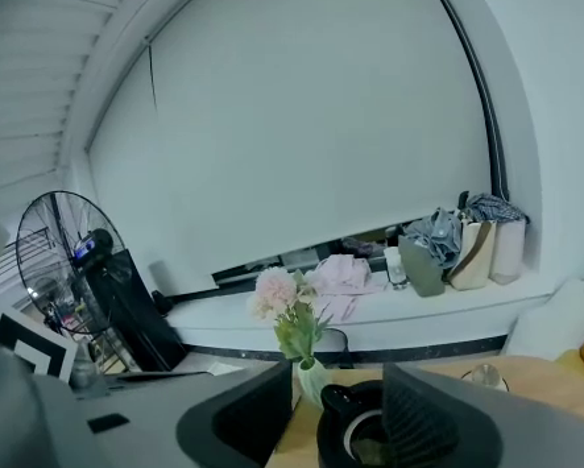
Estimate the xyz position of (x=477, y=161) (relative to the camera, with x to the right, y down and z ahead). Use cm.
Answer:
(69.3, -32.8, 56.7)

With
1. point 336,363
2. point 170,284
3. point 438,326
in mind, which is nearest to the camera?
point 438,326

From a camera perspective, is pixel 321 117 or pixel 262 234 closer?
pixel 321 117

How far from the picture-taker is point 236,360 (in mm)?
1121

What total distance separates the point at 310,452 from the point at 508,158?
1040 mm

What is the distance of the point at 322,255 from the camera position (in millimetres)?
946

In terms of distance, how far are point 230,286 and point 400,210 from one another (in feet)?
3.731

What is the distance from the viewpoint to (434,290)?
55.2 centimetres

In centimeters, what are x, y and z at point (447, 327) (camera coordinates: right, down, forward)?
(55.7, 32.6, 52.2)

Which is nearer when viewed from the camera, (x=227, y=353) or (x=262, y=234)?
(x=262, y=234)

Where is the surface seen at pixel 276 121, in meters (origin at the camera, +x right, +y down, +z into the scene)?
(-0.080, -0.476, 0.837)

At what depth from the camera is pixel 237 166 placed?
37.58 inches

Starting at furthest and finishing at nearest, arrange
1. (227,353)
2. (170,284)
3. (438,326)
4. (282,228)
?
1. (170,284)
2. (227,353)
3. (282,228)
4. (438,326)

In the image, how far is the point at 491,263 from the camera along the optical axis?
17.45 inches

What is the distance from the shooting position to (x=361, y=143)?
733 mm

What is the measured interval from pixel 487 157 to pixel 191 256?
63.18 inches

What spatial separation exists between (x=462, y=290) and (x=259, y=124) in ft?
3.454

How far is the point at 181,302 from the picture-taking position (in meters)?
1.580

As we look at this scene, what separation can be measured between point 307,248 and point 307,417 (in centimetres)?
74.4

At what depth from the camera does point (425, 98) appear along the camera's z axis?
0.598 metres

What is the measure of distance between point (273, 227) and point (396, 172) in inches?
23.13

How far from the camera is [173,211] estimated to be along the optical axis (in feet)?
3.942
